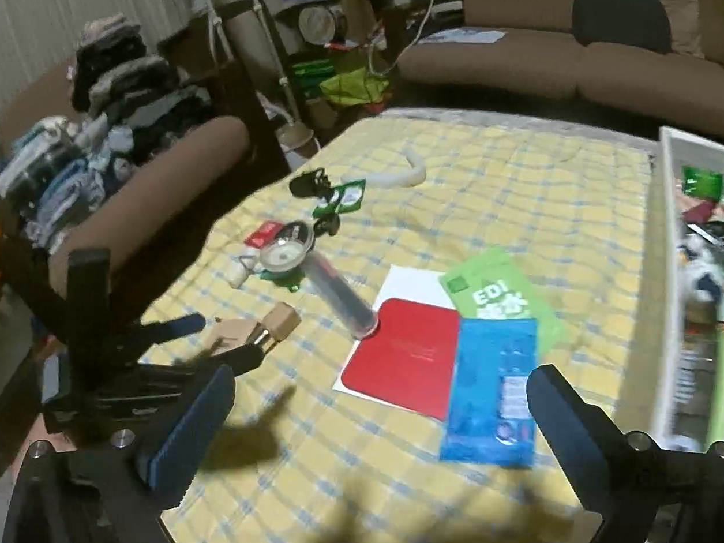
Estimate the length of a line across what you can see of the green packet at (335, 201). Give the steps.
Actual size ≈ 6.6 cm
Edge pixels: (315, 207), (364, 193)
Size in pixels = sqrt((364 - 315)^2 + (207 - 193)^2) = 51 px
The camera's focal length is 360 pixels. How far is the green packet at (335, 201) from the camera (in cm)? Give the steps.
Depth = focal length * actual size / size in pixels = 360 * 6.6 / 51 = 46.6 cm
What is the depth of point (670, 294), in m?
0.153
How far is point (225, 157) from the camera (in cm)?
90.3
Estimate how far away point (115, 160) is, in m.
0.760
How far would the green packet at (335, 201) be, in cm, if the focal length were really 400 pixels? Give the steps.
Depth = focal length * actual size / size in pixels = 400 * 6.6 / 51 = 51.8 cm
